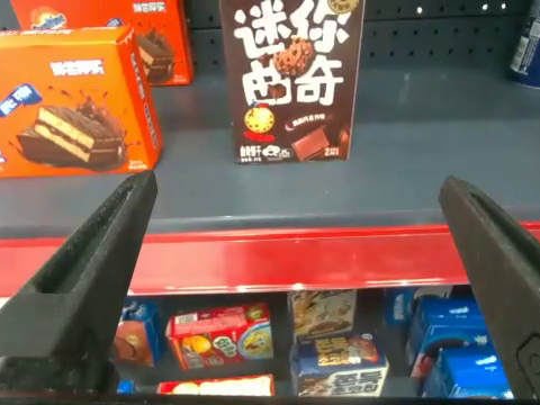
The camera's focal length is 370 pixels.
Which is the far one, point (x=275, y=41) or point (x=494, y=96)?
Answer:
Between point (x=275, y=41) and point (x=494, y=96), the greater distance from the camera belongs to point (x=494, y=96).
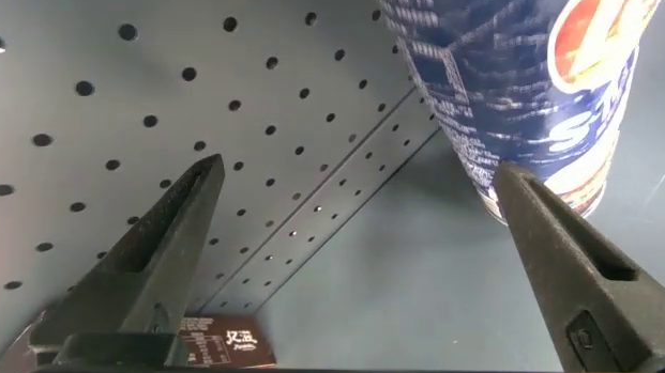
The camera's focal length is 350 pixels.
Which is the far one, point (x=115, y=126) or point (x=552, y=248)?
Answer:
Between point (x=115, y=126) and point (x=552, y=248), the greater distance from the camera belongs to point (x=115, y=126).
